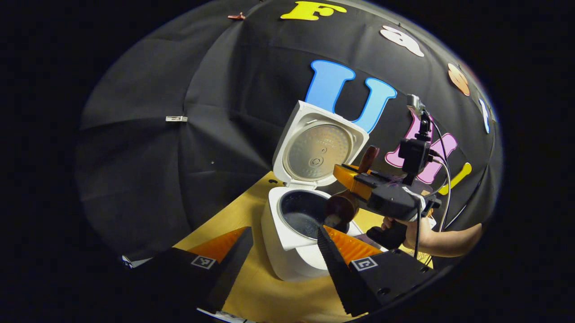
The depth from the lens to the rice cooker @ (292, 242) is 228 millimeters.
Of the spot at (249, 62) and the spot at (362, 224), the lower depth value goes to the spot at (249, 62).
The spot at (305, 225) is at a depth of 410 millimeters.
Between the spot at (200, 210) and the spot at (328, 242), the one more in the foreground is the spot at (328, 242).
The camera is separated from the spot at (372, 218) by 645 millimeters.
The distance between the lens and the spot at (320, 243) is 124 millimeters.
